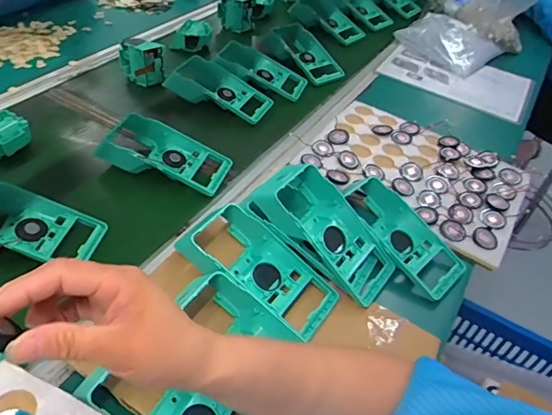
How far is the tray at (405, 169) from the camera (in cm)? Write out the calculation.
Opposite edges: (315, 139), (508, 244)
True size ~ 34.6 cm
Apparent size = sqrt((508 - 315)**2 + (244 - 139)**2) = 220 px
Focal length ~ 450 px
Depth = focal length * true size / apparent size = 450 * 34.6 / 220 = 70.8 cm
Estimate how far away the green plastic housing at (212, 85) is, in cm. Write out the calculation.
Opposite edges: (177, 67), (261, 119)
True size ~ 17.6 cm
Apparent size = sqrt((261 - 177)**2 + (119 - 67)**2) = 99 px
Depth = focal length * true size / apparent size = 450 * 17.6 / 99 = 80.0 cm
